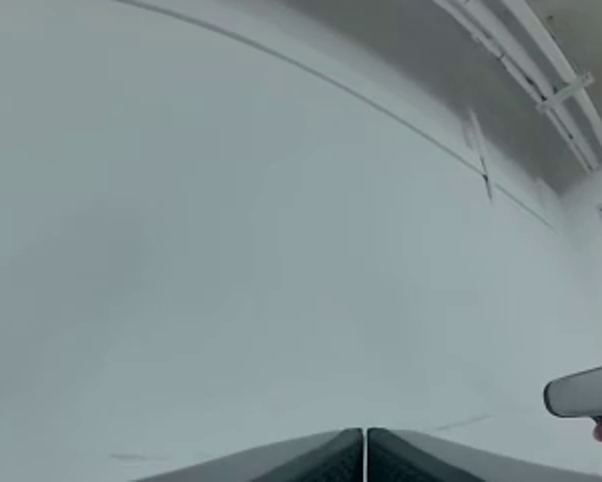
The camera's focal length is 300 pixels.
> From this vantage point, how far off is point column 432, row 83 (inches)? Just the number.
61.0
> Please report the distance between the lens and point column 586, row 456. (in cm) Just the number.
91.5
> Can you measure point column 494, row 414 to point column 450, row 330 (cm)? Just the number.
35.0
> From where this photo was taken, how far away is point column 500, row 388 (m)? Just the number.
0.820
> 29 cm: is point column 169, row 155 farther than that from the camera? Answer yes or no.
Yes.
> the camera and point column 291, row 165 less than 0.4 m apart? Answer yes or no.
No.
